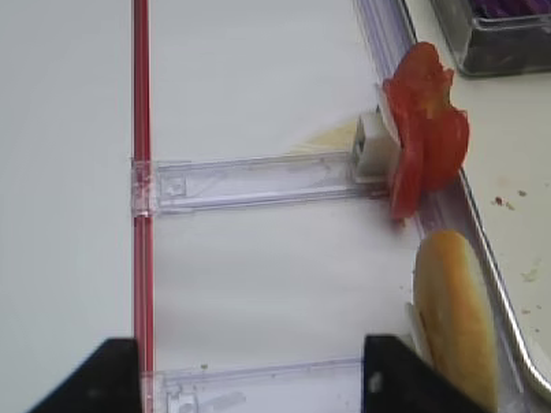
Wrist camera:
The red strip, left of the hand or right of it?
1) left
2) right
1) left
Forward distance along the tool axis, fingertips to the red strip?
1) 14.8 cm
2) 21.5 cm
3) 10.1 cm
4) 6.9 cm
2) 21.5 cm
